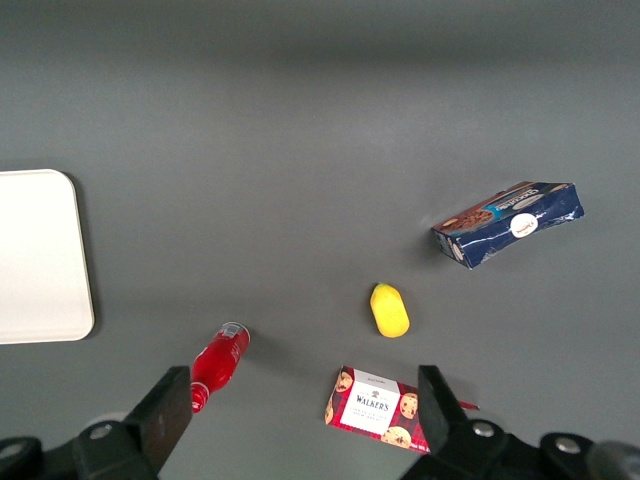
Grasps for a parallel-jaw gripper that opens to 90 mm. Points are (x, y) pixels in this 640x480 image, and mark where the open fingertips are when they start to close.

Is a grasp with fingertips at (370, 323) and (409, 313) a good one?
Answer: Yes

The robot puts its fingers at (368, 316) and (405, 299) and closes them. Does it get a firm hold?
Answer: Yes

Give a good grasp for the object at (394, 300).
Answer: [[366, 314], [407, 301]]

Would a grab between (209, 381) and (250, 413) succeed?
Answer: No

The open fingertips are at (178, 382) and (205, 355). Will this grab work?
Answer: No

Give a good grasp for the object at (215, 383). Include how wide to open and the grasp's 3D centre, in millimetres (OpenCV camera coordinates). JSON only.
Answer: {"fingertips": [[188, 366], [226, 402]], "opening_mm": 64, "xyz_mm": [-142, 174, 465]}

